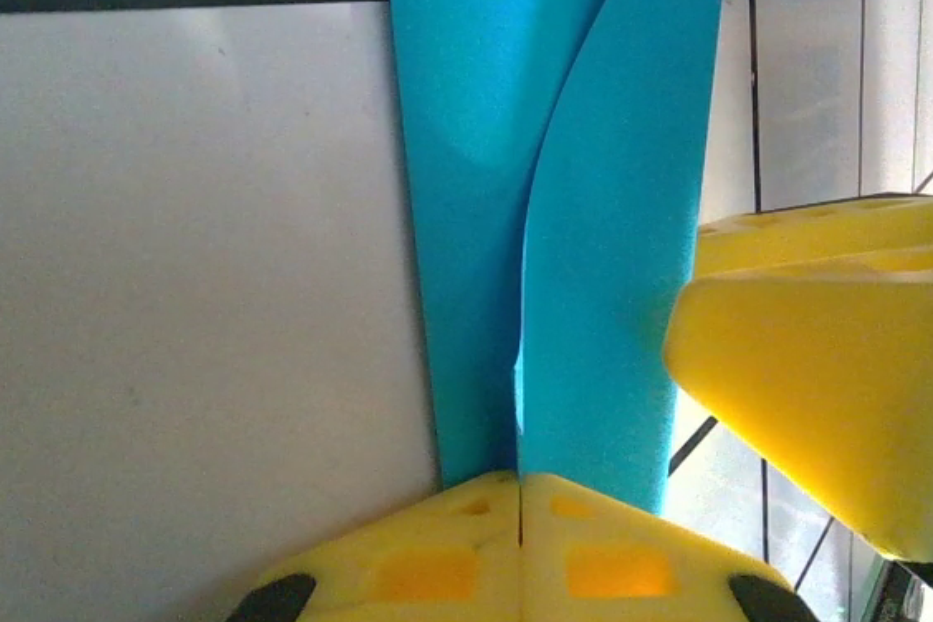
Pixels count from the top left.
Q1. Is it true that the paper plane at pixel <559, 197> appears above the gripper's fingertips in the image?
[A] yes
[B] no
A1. A

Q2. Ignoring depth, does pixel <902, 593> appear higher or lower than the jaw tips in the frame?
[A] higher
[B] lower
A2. B

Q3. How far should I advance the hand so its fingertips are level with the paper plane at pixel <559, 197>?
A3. 2.0 cm

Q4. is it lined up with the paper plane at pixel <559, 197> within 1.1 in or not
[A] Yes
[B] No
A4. B

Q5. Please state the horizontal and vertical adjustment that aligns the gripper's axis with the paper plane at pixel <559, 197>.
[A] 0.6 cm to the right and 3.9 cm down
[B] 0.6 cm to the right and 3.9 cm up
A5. B

